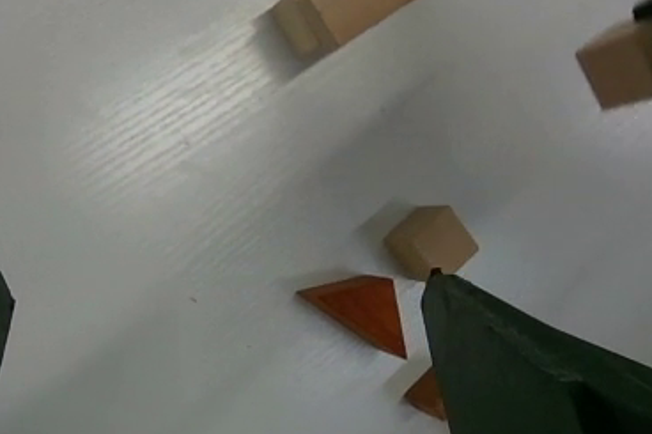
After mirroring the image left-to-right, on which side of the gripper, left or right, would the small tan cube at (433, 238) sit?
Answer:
Left
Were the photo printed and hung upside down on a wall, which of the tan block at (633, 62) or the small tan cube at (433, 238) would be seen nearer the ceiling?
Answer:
The small tan cube
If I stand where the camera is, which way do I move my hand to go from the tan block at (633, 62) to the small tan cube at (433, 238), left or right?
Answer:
Left
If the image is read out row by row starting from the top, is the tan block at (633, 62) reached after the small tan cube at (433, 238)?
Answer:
No
